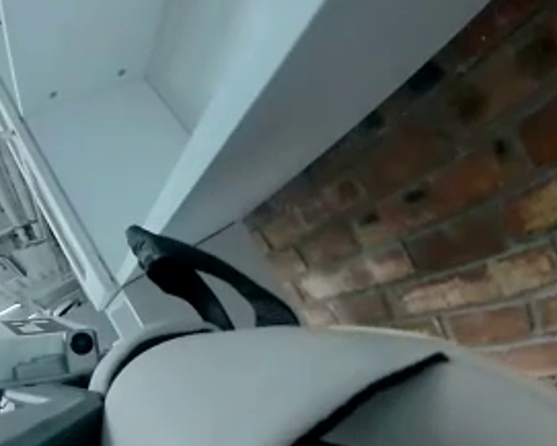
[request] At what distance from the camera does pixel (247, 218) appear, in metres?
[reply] 0.628
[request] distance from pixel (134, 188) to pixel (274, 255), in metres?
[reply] 0.304
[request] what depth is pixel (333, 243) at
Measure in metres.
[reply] 0.516
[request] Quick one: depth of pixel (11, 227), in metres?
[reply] 2.401
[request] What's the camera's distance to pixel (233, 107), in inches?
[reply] 4.2
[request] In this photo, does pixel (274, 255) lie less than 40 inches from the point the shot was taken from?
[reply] yes
